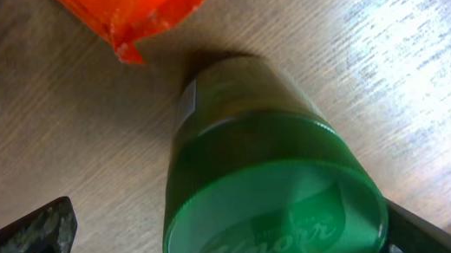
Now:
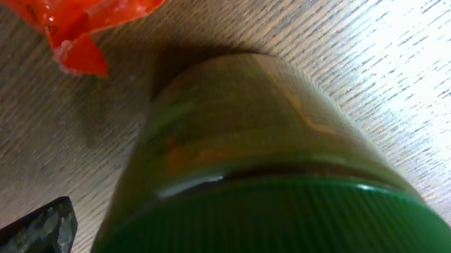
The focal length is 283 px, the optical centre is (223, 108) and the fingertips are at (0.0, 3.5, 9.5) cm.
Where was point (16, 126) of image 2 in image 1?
[71, 101]
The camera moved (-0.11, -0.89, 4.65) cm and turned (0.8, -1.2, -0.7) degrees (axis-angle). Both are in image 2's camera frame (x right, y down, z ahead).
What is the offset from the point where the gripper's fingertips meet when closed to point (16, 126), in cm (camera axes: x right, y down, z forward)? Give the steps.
In image 1: (71, 101)
Lens distortion: small
Without the rotation = (71, 101) rotated by (-0.8, 1.2, 0.7) degrees = (79, 103)
Parallax in x = 79 - 16 = 63 px
Pixels from centre = 79 - 223 = -144 px
Depth = (focal length * move right - pixels from centre * move ahead) / parallax = (283 * (-0.11) - (-144) * 4.65) / 63 = (-31.13 - (-669.6)) / 63 = 638.47 / 63 = 10.1 cm
Right of the camera = (x - centre x) * depth / focal length = (16 - 223) * 10.1 / 283 = -7.4 cm
Down from the camera = (y - centre y) * depth / focal length = (126 - 108) * 10.1 / 283 = 0.6 cm
Offset = (right, down, depth) - fingertips = (-7.4, 0.6, 10.1) - (0.0, 3.5, 9.5) = (-7.4, -2.9, 0.6) cm
Would the fingertips close on that exact spot? no
